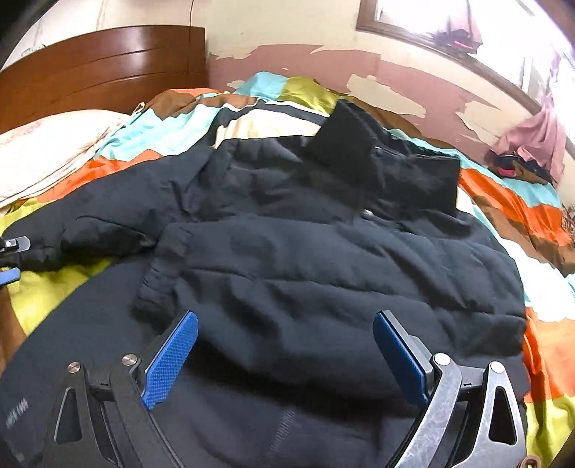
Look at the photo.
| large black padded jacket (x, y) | (307, 251) |
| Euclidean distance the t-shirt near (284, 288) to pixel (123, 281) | not in this picture |
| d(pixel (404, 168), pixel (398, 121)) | 64 cm |
